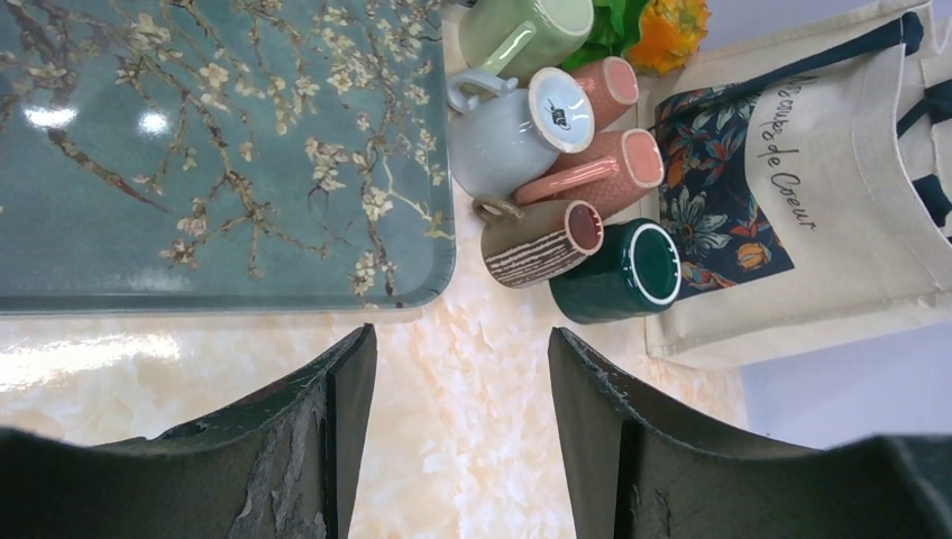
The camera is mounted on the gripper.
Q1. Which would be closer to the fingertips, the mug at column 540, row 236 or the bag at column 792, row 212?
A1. That's the mug.

